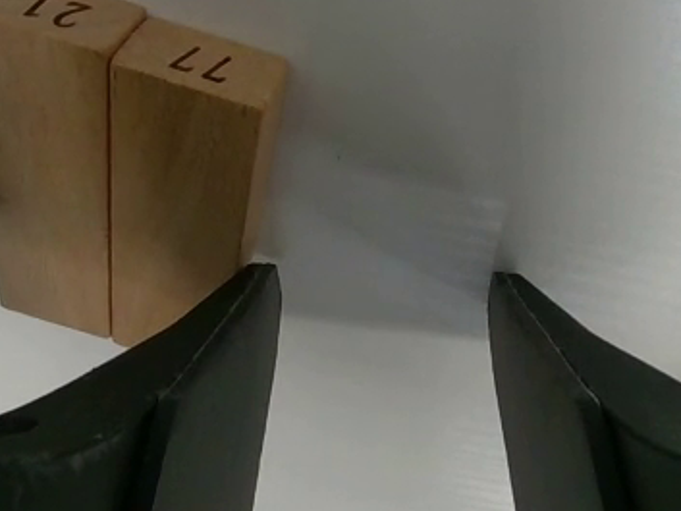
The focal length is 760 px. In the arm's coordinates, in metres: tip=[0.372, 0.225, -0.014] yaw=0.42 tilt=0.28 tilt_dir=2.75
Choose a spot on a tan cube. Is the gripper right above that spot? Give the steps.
Tan cube: at (37, 37)
Where the gripper would land: (381, 272)
Gap right in the image ≈ -0.048 m
Gap up in the image ≈ 0.055 m
Image right, in the arm's axes = (cos(yaw), sin(yaw)) = (cos(0.42), sin(0.42)) = (0.913, 0.408)
Image up, in the arm's axes = (-sin(yaw), cos(yaw)) = (-0.408, 0.913)
Move = gap right × image right + gap up × image up = -0.048 × (0.913, 0.408) + 0.055 × (-0.408, 0.913) = (-0.066, 0.031) m
New position = tip + move = (0.372, 0.225) + (-0.066, 0.031) = (0.306, 0.256) m
Length of the move = √((-0.066)² + 0.031²) = 0.073 m
Lined up (within 0.02 m)? 0.073 ≥ 0.02, so no
